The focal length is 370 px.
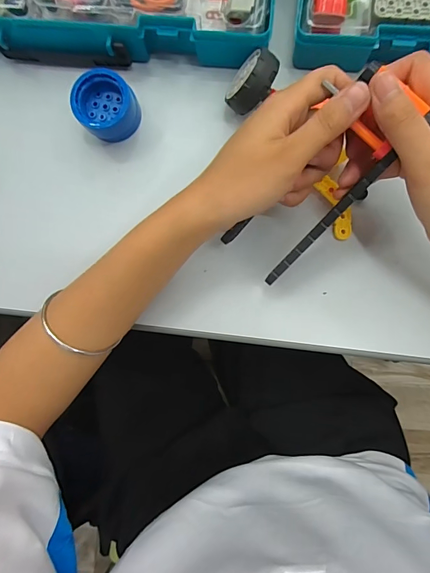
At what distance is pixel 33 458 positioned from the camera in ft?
0.91

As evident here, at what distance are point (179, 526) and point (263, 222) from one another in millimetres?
261

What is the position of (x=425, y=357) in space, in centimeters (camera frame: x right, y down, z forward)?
(17.1, 5.8, 30.1)

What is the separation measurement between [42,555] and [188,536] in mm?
107

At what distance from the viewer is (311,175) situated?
0.27m

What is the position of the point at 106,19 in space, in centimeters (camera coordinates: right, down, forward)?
(-9.3, -22.9, 31.6)

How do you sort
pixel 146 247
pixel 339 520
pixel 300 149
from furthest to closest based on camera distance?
1. pixel 339 520
2. pixel 146 247
3. pixel 300 149

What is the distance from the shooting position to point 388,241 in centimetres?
30.9

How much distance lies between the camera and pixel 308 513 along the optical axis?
0.30 meters

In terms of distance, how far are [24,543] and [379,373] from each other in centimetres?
84.9

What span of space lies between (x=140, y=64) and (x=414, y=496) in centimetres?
52.5

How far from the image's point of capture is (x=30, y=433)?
285mm

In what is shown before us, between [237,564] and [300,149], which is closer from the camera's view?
[300,149]

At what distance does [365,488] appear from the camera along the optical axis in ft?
1.10

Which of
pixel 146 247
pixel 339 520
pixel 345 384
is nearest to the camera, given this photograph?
pixel 146 247

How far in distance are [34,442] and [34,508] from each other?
46 mm

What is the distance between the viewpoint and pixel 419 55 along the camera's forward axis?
228mm

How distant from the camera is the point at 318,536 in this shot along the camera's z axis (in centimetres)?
27.4

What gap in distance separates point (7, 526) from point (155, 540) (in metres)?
0.11

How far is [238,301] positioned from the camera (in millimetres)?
315

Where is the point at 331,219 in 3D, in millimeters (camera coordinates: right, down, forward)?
(82, -47, 262)

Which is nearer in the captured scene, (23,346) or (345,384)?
(23,346)

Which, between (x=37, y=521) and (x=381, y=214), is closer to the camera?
(x=37, y=521)
